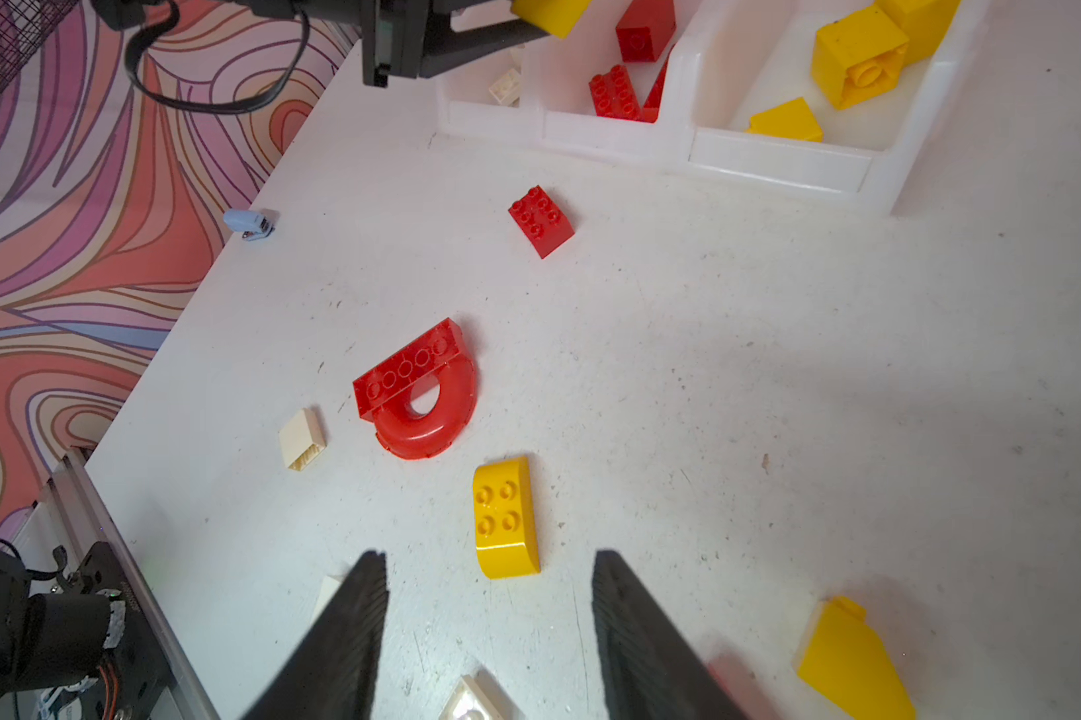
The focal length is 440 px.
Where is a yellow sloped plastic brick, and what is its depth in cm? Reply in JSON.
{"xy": [849, 668], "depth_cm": 16.6}
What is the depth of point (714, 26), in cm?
26.8
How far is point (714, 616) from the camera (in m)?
0.21
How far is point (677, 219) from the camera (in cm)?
31.6
